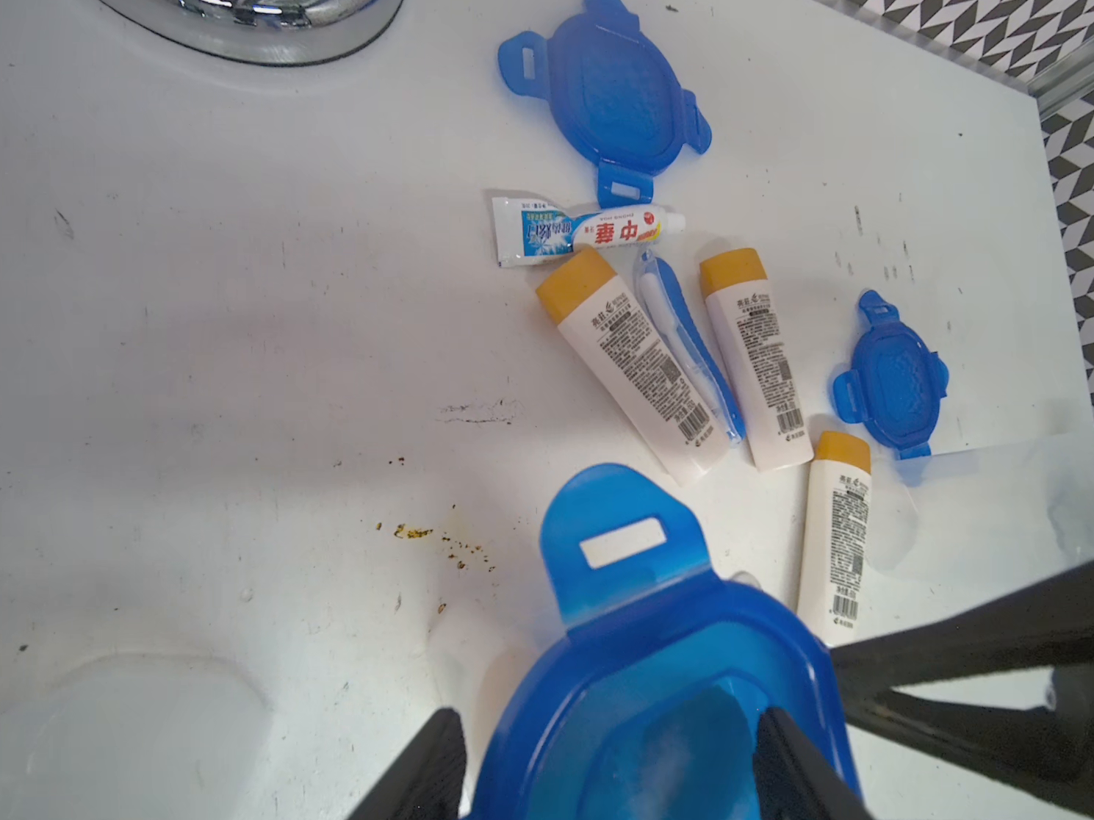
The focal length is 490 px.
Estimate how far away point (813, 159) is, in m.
0.356
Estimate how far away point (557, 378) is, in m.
0.248
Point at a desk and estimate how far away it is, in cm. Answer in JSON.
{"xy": [143, 354], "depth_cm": 17.9}
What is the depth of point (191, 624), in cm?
17.5
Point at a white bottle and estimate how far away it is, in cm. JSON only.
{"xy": [835, 536], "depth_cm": 28.6}
